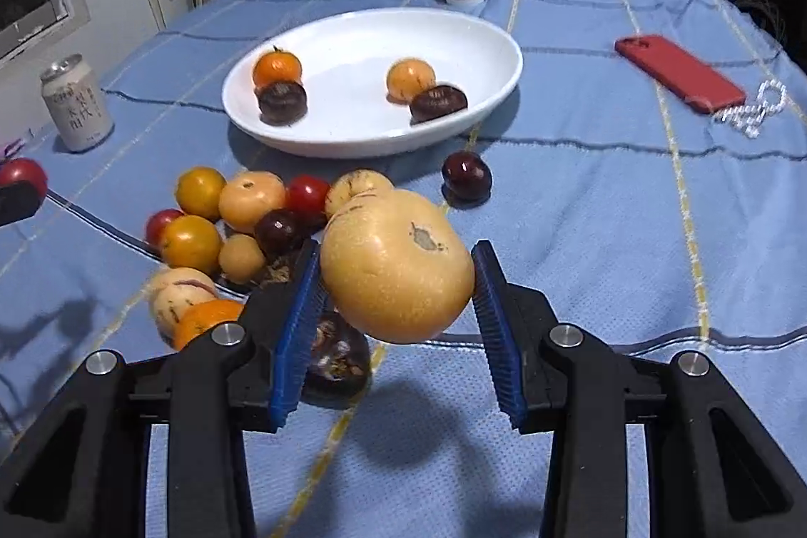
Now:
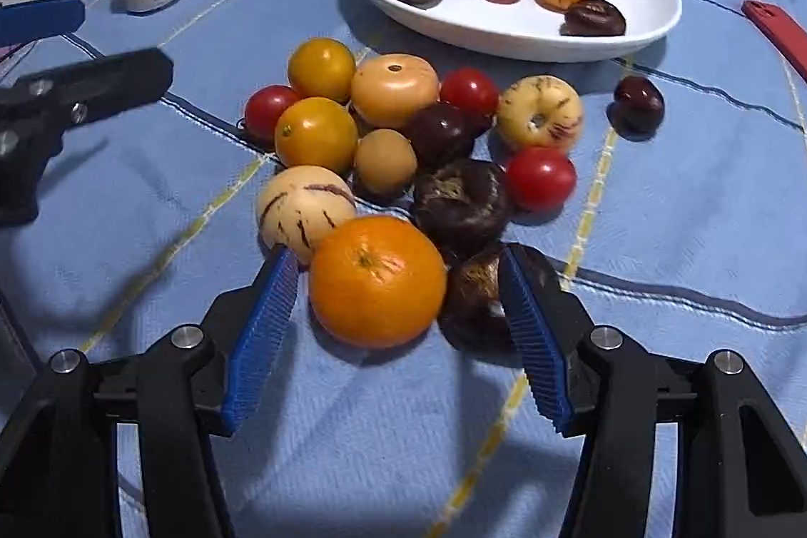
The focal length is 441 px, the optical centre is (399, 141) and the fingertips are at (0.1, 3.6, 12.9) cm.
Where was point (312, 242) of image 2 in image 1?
[182, 322]
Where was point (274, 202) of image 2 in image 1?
[154, 296]
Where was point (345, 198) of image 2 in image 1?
[204, 289]
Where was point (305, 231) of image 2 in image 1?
[176, 315]
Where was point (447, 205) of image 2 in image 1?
[276, 287]
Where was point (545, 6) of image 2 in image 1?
[394, 102]
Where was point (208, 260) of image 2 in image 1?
[125, 344]
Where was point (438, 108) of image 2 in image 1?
[275, 213]
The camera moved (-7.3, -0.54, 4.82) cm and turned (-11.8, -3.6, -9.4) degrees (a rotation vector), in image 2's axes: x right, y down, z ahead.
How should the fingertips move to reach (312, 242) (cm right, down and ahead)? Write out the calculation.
Match in image 1: (182, 322)
Lens distortion: too large to triangulate
Estimated depth: about 15.7 cm
Right of the camera = (x - centre x) * depth / focal length = (312 - 399) * 15.7 / 441 = -3.1 cm
Down from the camera = (y - centre y) * depth / focal length = (242 - 141) * 15.7 / 441 = 3.6 cm
Offset = (right, down, depth) - fingertips = (-3.1, 3.6, 15.7) - (0.1, 3.6, 12.9) = (-3.2, 0.0, 2.8) cm
Between the fingers? no
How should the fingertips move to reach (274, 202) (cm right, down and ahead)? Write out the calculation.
Match in image 1: (154, 296)
Lens distortion: too large to triangulate
Estimated depth: about 16.0 cm
Right of the camera: about -4.7 cm
Down from the camera: about 2.3 cm
Offset = (right, down, depth) - fingertips = (-4.7, 2.3, 16.0) - (0.1, 3.6, 12.9) = (-4.8, -1.3, 3.1) cm
Between the fingers? no
